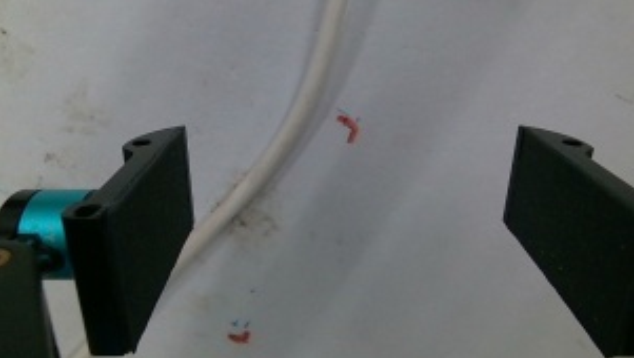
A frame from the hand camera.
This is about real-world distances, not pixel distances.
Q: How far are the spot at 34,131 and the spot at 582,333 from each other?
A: Straight line: 0.23 m.
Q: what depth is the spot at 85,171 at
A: It's about 0.18 m away.
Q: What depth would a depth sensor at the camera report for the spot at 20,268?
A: About 0.06 m.
